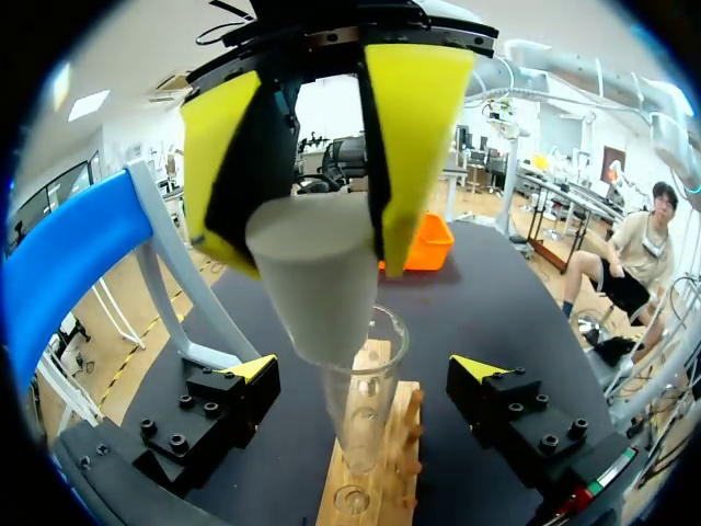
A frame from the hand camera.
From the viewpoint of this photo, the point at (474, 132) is 400 cm away.
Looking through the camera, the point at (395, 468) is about 16 cm away.
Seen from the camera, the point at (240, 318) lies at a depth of 34 cm.
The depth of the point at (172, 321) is 23 cm.
